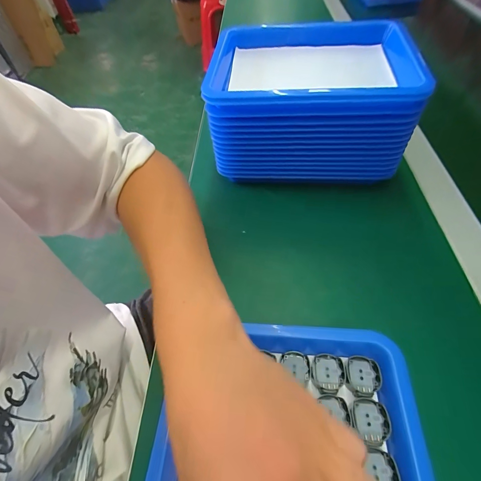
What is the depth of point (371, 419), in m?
0.198
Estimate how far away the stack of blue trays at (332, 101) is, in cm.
35.6
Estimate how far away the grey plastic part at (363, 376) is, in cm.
22.0
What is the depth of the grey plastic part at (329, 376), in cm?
22.5
